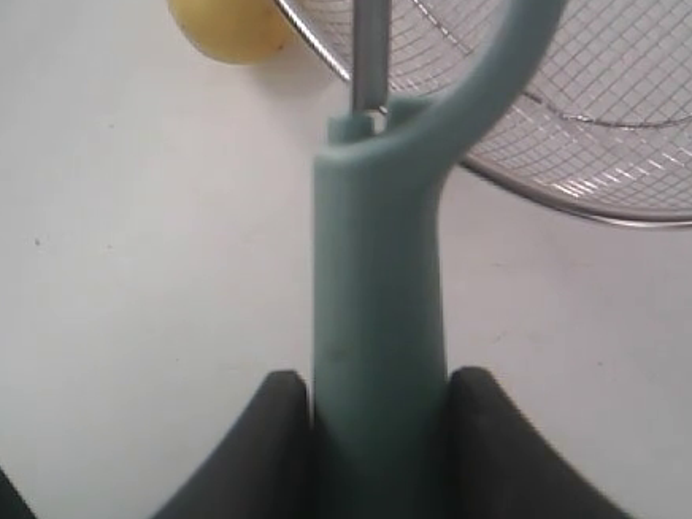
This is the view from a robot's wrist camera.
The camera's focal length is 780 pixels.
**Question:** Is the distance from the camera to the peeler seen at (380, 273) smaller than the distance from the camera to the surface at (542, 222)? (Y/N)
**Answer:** Y

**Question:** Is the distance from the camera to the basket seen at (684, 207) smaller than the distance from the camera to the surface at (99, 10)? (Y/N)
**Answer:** Y

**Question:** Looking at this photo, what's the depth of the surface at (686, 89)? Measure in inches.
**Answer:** ~12.1 inches

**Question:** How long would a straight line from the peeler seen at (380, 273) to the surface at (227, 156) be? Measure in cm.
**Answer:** ~27.6 centimetres

